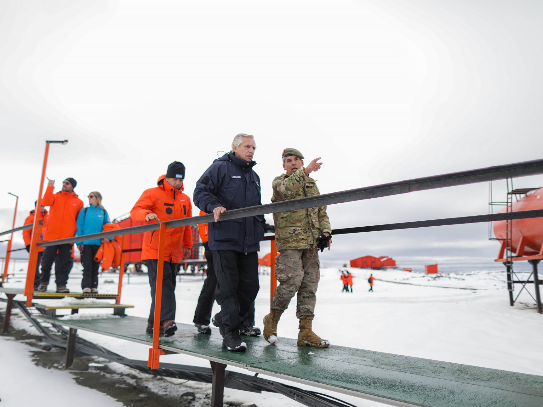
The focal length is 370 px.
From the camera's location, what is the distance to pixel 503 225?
8.93 meters

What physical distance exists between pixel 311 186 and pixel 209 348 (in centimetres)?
145

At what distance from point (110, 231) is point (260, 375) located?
197 cm

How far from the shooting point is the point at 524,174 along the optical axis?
1.18m

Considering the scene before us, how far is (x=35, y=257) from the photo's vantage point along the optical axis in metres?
4.71

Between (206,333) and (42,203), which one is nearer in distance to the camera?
(206,333)

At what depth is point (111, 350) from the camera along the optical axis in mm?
5030

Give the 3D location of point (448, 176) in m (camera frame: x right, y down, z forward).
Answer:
(0.67, -0.10, 1.37)

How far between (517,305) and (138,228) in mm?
9075

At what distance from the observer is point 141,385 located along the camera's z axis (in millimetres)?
3654

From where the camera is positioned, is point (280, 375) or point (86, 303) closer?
point (280, 375)

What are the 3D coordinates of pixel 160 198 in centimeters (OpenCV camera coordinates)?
(-102, -5, 338)

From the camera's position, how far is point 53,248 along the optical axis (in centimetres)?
562

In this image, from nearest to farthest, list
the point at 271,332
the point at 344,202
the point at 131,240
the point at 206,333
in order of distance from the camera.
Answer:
the point at 344,202, the point at 271,332, the point at 206,333, the point at 131,240

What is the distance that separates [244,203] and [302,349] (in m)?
1.12

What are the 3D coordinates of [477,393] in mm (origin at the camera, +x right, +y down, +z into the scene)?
(877, 809, 1549)

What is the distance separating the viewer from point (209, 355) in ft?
7.45

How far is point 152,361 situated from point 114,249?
10.1 feet

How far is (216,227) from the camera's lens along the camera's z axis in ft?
8.58

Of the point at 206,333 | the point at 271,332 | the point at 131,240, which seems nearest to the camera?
the point at 271,332

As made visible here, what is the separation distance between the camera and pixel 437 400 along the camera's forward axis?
1432mm

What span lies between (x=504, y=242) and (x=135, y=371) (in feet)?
29.2

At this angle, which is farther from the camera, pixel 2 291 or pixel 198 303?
pixel 2 291
